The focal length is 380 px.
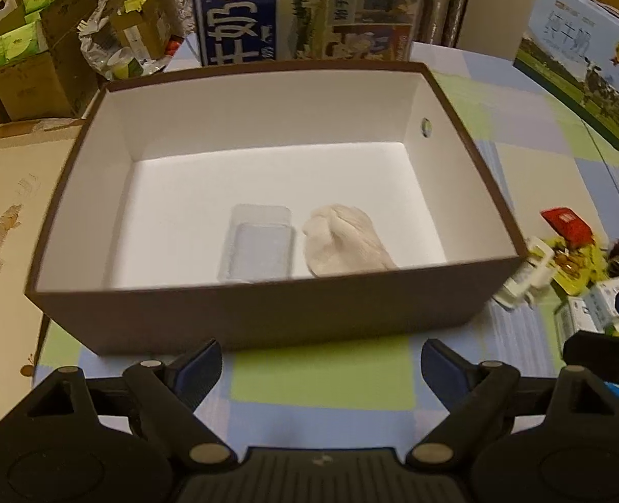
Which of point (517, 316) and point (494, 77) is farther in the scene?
point (494, 77)

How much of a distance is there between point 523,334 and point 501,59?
58.4 centimetres

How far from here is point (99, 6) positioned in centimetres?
82.9

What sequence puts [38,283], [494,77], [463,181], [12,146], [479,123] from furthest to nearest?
1. [12,146]
2. [494,77]
3. [479,123]
4. [463,181]
5. [38,283]

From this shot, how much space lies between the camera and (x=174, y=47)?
40.13 inches

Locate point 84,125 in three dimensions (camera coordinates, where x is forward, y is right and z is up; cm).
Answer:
(29.1, -20.7, 11.5)

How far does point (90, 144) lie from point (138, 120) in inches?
3.25

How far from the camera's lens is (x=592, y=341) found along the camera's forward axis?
0.118 meters

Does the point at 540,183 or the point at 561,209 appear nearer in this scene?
the point at 561,209

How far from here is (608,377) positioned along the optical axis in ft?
0.354

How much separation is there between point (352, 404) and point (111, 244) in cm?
27.6

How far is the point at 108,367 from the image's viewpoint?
0.940 ft

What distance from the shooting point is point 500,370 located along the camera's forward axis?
9.6 centimetres

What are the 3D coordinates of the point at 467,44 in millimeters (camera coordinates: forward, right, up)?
(1239, 612, 812)

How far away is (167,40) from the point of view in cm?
99.5

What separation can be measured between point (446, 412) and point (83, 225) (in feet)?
1.129

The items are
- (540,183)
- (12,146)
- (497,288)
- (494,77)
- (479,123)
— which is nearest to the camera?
(497,288)

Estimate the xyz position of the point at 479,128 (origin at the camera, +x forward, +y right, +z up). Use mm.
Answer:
(484, 240, 176)

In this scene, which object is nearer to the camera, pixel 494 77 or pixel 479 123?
pixel 479 123

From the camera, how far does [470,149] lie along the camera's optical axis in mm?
290

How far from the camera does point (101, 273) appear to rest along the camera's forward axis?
0.323 meters

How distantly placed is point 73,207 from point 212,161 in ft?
0.608

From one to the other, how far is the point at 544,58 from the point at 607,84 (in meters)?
0.135
